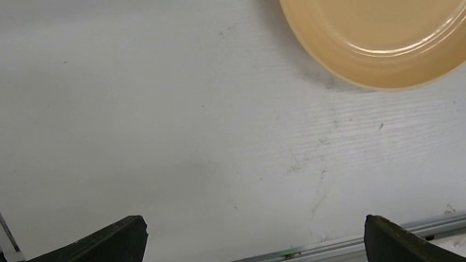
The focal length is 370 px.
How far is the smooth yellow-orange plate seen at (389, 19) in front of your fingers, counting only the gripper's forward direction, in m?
0.192 m.

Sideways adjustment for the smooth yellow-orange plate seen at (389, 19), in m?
0.100 m right or so.

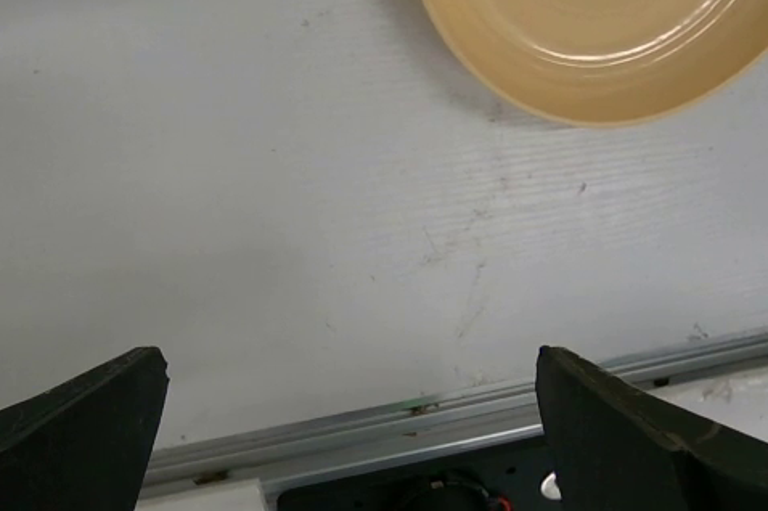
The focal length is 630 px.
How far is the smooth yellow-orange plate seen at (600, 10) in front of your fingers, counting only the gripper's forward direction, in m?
0.186 m.

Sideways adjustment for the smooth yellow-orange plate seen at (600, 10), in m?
0.107 m right or so.

